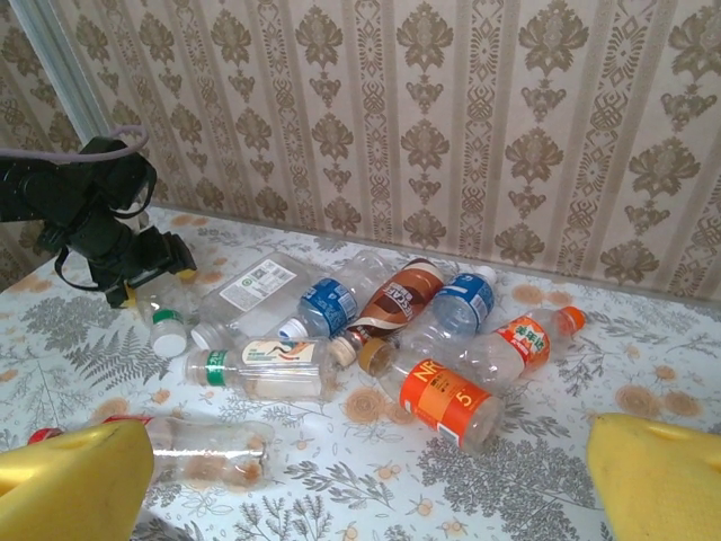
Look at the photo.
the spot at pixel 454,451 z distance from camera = 42.7cm
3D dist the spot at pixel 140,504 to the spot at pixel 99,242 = 46.8cm
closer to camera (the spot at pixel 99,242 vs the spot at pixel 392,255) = the spot at pixel 99,242
